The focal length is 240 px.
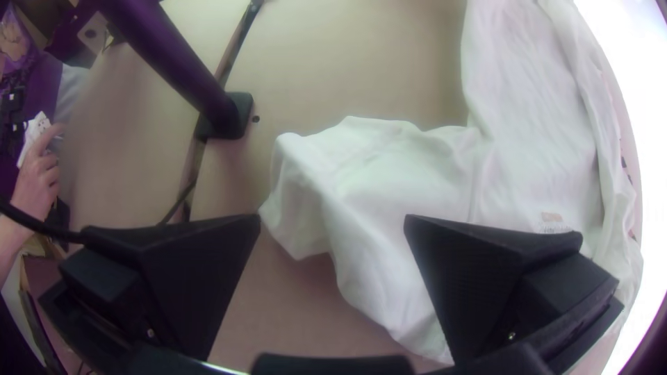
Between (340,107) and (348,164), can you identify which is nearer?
(348,164)

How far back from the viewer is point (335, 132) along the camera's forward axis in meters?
0.16

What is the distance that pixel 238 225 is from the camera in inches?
3.33

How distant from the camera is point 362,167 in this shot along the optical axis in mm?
144

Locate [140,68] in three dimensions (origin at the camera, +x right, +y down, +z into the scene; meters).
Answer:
(-0.277, -0.130, 0.237)

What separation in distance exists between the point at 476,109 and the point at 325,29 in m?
0.17

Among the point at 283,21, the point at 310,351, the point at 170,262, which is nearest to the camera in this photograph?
the point at 170,262

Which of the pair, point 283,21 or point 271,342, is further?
point 283,21

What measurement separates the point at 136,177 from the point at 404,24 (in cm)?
33.8

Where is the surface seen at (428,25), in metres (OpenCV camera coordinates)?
(0.108, -0.154, 0.228)

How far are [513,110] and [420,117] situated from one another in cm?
11.3

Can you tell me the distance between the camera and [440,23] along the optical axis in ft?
0.75

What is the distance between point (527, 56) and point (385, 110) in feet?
0.77

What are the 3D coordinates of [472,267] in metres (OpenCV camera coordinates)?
(0.041, 0.033, 0.058)

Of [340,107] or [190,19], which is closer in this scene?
[340,107]

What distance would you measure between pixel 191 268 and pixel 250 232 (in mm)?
41

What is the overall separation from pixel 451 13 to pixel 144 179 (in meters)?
0.41

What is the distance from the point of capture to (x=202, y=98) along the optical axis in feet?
0.50

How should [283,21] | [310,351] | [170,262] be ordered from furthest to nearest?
1. [283,21]
2. [310,351]
3. [170,262]

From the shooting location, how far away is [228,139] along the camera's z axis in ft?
0.63

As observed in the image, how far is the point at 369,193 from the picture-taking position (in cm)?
13.4

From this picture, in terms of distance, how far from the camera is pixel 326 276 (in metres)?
0.16

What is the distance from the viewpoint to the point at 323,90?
205mm
